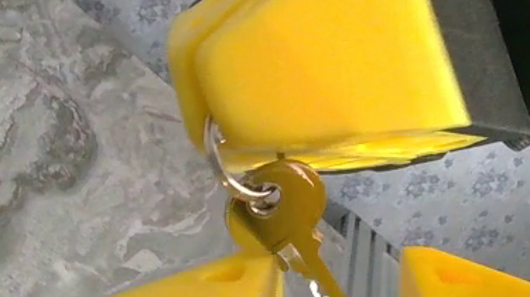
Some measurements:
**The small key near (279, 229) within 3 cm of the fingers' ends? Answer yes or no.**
yes

